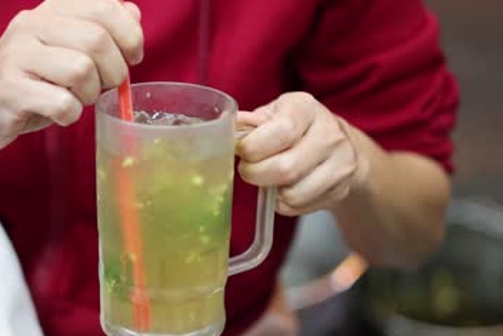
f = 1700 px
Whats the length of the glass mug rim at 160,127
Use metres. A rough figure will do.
It comes to about 0.08 m.
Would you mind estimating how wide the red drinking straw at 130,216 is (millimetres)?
I'd put it at 8 mm.
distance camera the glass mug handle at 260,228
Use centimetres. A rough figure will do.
Depth: 104 cm.
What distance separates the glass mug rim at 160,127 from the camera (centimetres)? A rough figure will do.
Looks like 94 cm.
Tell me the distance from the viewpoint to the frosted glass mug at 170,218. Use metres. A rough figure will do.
Depth: 0.97 m.
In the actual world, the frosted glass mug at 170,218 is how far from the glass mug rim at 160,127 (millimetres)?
Just about 57 mm.
